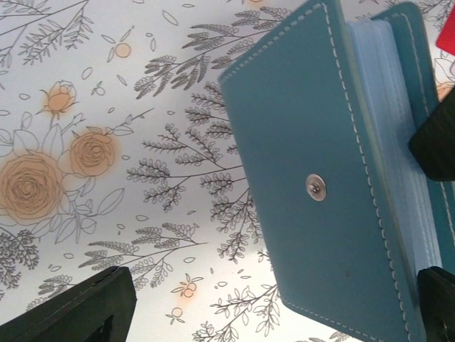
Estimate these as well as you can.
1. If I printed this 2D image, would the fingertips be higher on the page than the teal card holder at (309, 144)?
No.
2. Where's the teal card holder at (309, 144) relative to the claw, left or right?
Measured against the claw, the teal card holder at (309, 144) lies right.
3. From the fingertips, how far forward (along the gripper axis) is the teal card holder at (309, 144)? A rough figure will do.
To be level with the teal card holder at (309, 144), the gripper must still advance 1 in.
